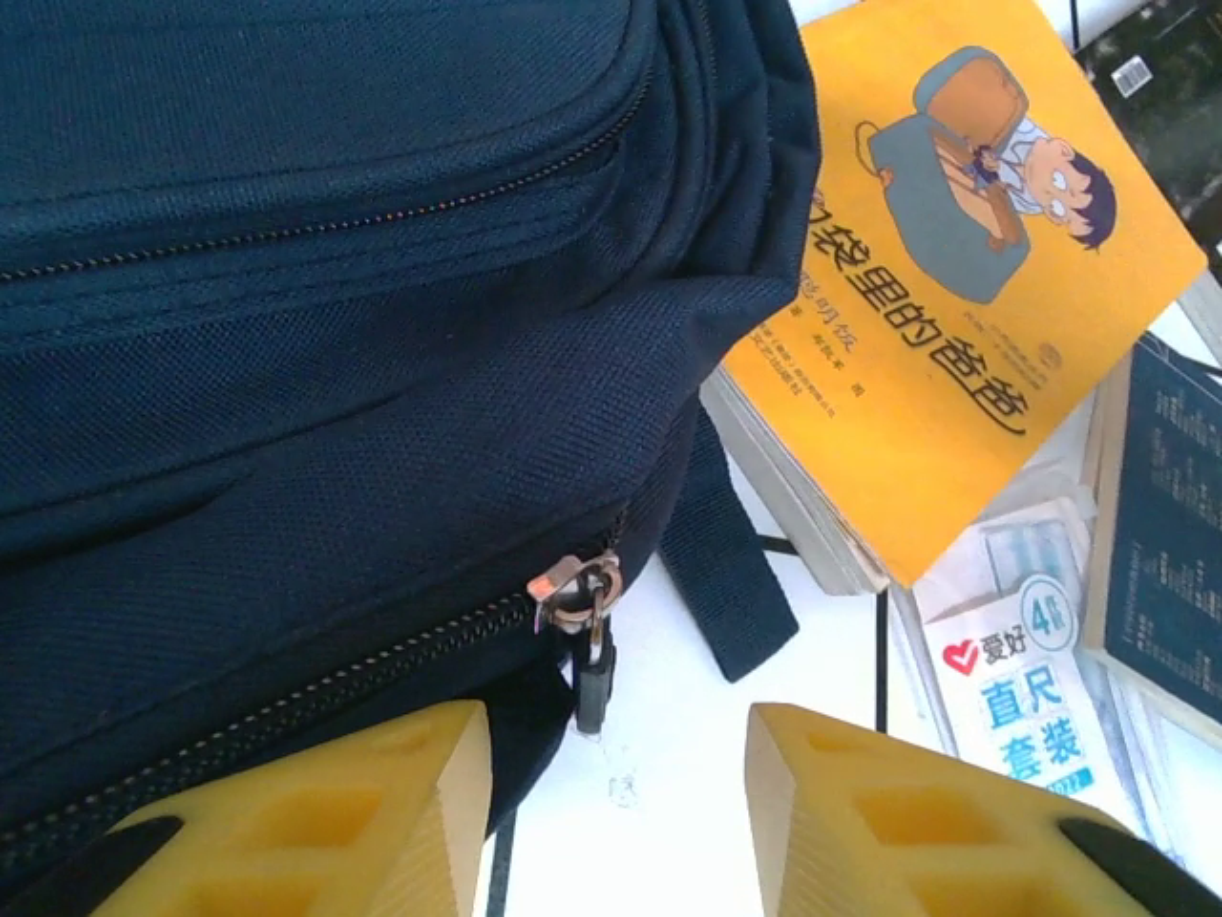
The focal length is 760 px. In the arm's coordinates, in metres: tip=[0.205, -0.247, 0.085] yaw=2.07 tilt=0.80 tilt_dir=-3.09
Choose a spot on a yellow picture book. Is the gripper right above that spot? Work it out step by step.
Yellow picture book: pixel (995, 243)
Spot straight below the gripper: (569, 726)
Offset right in the picture ≈ 0.156 m
Offset up in the picture ≈ 0.135 m
Picture right, in the arm's axes = (cos(yaw), sin(yaw)) = (cos(2.07), sin(2.07)) = (-0.479, 0.878)
Picture up, in the arm's axes = (-sin(yaw), cos(yaw)) = (-0.878, -0.479)
Move = offset right × picture right + offset up × picture up = 0.156 × (-0.479, 0.878) + 0.135 × (-0.878, -0.479) = (-0.193, 0.072) m
New position = tip + move = (0.205, -0.247) + (-0.193, 0.072) = (0.012, -0.175) m
Distance to move = √((-0.193)² + 0.072²) = 0.206 m
Lined up (within 0.02 m)? 0.206 ≥ 0.02, so no
